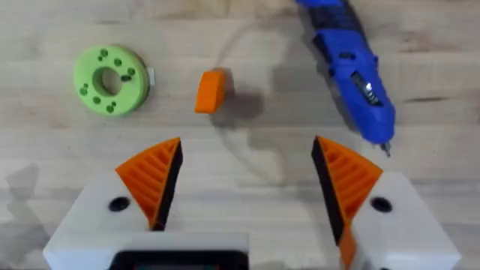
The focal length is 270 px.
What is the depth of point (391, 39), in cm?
32.9
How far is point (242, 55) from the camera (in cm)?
34.2
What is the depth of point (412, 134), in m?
0.358
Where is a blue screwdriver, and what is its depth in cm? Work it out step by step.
Position in the image: (351, 71)
Edges: (336, 82), (378, 60)
Size in the image = √((378 - 336)² + (82 - 60)²) = 47 px
Real size ≈ 5.3 cm
Distance = focal length · real size / size in the image = 270 · 5.3 / 47 = 30.4 cm
